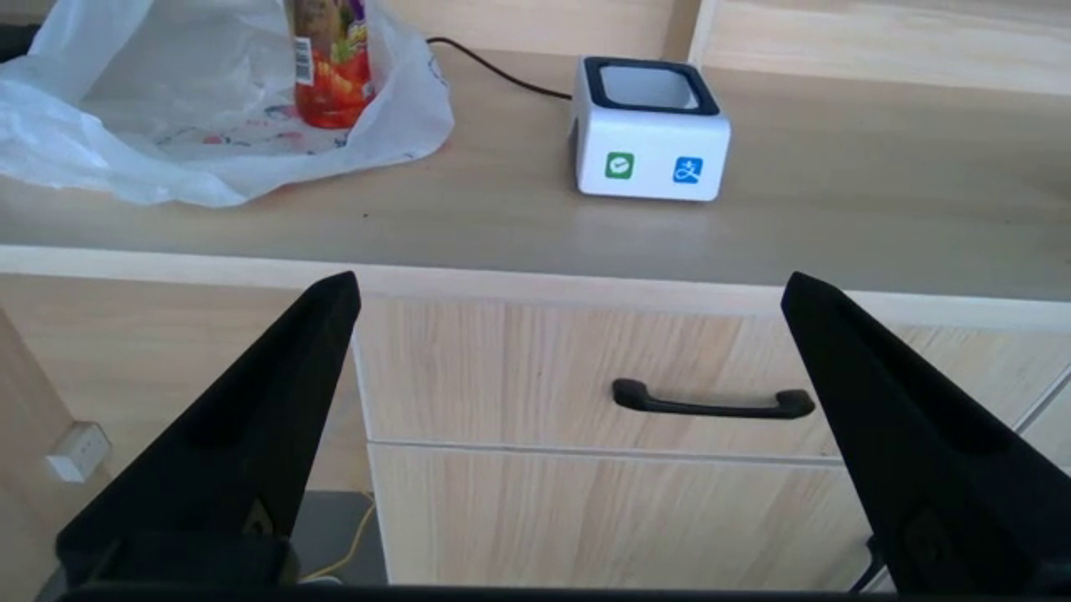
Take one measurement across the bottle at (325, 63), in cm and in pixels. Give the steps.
Actual size ≈ 5.4 cm
Opposite edges: (296, 64), (368, 63)
Size in pixels = √((368 − 296)² + (64 − 63)²) = 72 px
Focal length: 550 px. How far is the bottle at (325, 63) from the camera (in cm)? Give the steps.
Distance = focal length × actual size ÷ size in pixels = 550 × 5.4 ÷ 72 = 41.2 cm
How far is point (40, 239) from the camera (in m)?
0.295
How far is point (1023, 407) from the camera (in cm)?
37.8
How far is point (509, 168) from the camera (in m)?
0.414
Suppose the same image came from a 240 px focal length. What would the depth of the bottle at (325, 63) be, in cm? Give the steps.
Distance = focal length × actual size ÷ size in pixels = 240 × 5.4 ÷ 72 = 18.0 cm
